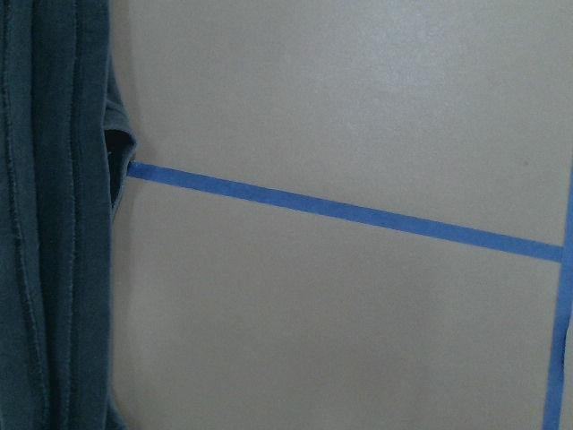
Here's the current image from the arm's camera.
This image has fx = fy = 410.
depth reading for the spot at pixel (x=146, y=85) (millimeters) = 260
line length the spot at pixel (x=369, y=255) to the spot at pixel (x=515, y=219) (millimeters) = 94
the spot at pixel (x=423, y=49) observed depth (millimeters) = 269
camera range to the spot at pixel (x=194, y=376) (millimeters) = 236
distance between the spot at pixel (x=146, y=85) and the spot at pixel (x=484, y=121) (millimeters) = 215
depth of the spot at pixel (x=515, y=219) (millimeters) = 255
